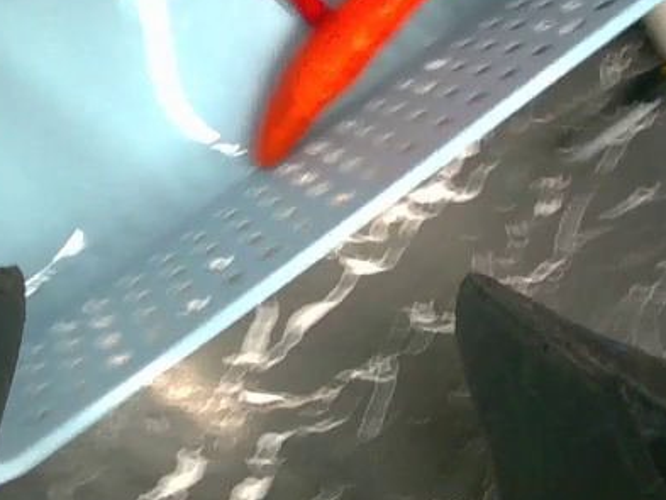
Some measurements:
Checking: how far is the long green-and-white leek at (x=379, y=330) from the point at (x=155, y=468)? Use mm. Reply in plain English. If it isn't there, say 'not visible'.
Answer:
not visible
At which pixel can you see the blue basket, and how far away, in mm? If it isn't there, say 'not visible'.
Answer:
(x=104, y=194), 269 millimetres
